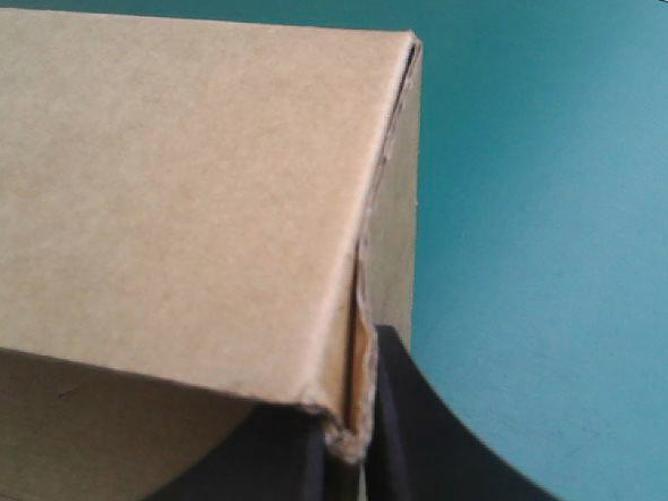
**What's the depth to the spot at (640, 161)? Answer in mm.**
Approx. 317 millimeters.

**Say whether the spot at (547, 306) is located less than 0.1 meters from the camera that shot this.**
No.

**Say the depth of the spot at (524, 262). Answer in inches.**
Approx. 11.6 inches.

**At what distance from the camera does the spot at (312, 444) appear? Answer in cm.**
Approx. 7.7 centimeters.

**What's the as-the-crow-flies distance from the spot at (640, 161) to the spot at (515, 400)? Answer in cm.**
Approx. 16.0 centimeters.

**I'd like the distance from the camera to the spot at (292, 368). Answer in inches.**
Approx. 3.3 inches.

